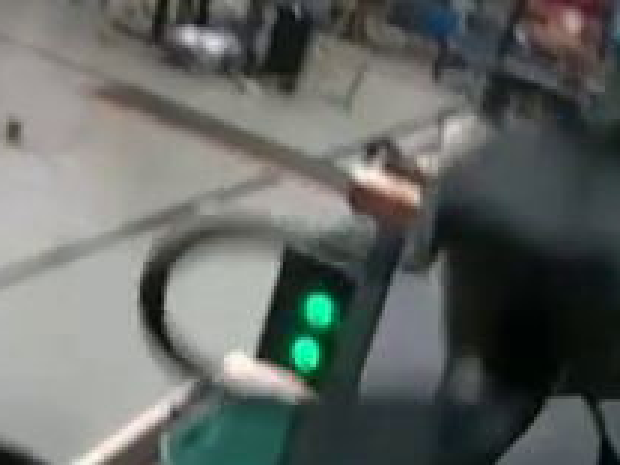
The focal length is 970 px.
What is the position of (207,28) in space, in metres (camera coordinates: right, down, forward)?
(-0.564, -1.192, 5.975)

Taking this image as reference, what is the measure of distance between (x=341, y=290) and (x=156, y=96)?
3375 millimetres

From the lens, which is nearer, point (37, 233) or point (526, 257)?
point (526, 257)

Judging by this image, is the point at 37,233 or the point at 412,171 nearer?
the point at 412,171

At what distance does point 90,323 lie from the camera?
2.933 meters

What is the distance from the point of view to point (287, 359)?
2.392 meters

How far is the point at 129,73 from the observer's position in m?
5.666

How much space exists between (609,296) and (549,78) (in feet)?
9.962

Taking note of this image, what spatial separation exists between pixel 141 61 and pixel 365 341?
4.402 metres

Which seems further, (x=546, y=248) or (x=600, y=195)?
(x=600, y=195)

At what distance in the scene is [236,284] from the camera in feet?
11.315

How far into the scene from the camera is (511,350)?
24.5cm

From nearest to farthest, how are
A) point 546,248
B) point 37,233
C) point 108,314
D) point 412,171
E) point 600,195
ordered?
point 546,248
point 600,195
point 412,171
point 108,314
point 37,233

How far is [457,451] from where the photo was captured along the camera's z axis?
205 mm

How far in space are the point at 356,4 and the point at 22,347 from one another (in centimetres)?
339.2

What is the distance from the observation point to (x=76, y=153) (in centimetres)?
426.2

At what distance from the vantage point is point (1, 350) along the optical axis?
266.9cm

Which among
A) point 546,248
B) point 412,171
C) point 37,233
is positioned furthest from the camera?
point 37,233

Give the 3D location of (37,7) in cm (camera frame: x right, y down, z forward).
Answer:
(-158.8, -134.8, 635.1)

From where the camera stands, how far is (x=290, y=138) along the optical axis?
5.321 metres

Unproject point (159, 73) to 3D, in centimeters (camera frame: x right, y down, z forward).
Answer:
(-80.7, -89.2, 578.2)

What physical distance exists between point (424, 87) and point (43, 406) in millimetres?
3577

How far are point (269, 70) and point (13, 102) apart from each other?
1.648 m
